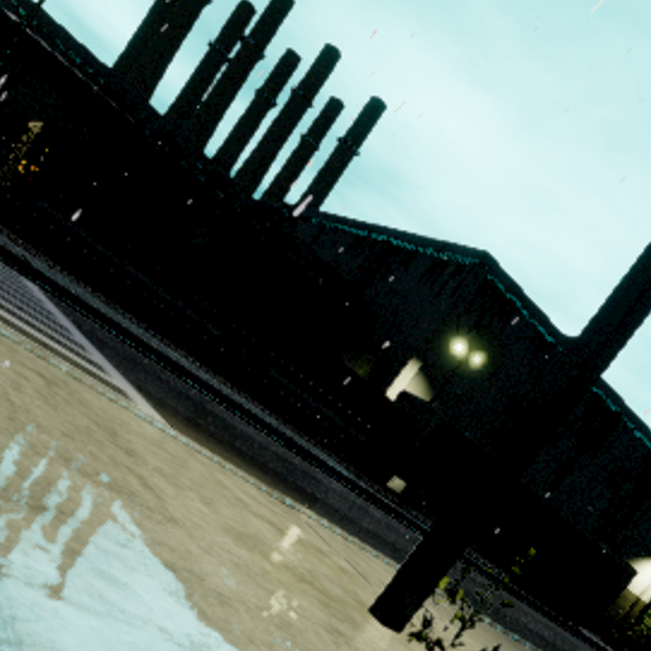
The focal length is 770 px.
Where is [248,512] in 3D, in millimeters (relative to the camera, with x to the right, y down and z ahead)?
(-533, 1304, 5150)

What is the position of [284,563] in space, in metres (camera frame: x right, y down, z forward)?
(-0.24, 1.39, 4.32)

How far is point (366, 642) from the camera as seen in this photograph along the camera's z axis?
379 cm

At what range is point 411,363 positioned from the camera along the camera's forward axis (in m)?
52.4

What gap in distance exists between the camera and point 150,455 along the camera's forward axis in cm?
472

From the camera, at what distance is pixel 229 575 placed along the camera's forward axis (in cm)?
324

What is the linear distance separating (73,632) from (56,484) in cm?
117

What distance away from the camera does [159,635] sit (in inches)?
81.5

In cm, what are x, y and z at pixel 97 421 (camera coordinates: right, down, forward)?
(-142, 60, 460)

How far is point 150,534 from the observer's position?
301cm

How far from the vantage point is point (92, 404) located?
5.06 metres

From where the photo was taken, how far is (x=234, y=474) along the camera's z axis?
6.52 metres

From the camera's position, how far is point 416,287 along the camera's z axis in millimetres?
57012
